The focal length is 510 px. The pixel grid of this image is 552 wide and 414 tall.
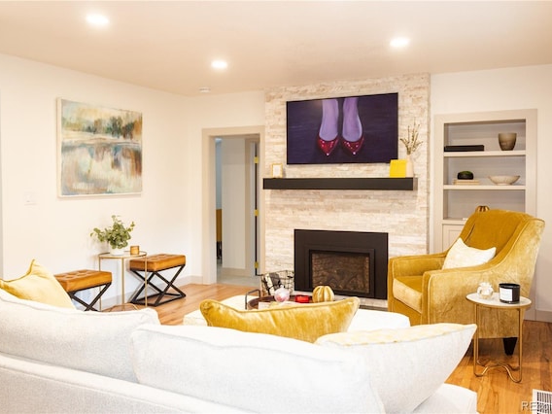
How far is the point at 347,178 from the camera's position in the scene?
540 cm

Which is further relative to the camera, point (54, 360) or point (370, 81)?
point (370, 81)

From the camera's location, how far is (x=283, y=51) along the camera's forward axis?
432cm

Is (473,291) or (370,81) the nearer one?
(473,291)

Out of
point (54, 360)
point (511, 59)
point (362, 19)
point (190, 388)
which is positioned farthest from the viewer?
point (511, 59)

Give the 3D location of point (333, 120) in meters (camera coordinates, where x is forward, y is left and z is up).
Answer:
(5.60, -0.63, 0.95)

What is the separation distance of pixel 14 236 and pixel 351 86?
3629mm

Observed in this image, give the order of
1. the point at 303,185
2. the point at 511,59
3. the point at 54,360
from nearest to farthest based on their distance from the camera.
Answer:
1. the point at 54,360
2. the point at 511,59
3. the point at 303,185

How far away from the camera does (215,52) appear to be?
440 centimetres

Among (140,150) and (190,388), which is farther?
(140,150)

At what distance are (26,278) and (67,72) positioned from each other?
3341 mm

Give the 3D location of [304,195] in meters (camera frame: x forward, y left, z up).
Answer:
(5.85, -0.33, 0.13)

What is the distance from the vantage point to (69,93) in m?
5.05

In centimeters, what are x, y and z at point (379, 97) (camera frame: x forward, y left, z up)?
(535, -108, 114)

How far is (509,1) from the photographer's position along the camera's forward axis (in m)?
3.20

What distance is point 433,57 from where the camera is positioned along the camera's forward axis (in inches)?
180

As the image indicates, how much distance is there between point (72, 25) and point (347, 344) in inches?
129

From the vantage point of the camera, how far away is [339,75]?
528 cm

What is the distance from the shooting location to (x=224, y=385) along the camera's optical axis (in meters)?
1.29

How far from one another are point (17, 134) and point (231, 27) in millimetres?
2270

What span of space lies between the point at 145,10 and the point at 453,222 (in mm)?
3548

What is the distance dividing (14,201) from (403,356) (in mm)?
4174

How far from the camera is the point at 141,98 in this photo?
19.5 ft
